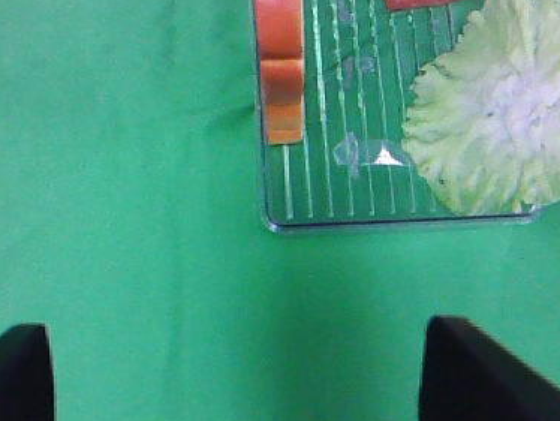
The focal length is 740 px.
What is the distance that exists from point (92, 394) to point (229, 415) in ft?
0.230

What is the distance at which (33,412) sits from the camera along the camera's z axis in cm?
10.8

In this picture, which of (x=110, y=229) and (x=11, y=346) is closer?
(x=11, y=346)

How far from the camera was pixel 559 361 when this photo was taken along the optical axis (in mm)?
394

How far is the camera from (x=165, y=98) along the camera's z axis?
408 millimetres

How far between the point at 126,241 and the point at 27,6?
0.150 meters

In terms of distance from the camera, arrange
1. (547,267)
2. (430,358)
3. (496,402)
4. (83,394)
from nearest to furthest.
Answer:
1. (496,402)
2. (430,358)
3. (83,394)
4. (547,267)

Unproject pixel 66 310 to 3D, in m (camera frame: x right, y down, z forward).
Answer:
(-0.111, 0.052, 0.380)

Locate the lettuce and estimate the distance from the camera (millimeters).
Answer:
[514, 99], 369 millimeters

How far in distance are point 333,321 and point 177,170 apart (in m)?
0.115

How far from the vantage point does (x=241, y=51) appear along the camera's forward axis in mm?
417

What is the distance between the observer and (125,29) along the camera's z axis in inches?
16.33

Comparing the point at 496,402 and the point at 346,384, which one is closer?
the point at 496,402

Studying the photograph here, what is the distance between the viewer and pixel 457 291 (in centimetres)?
39.7

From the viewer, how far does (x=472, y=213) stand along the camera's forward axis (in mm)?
379

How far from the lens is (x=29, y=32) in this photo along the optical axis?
1.347ft

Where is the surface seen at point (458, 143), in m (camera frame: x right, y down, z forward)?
(0.092, -0.035, 0.386)

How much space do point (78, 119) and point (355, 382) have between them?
8.03 inches
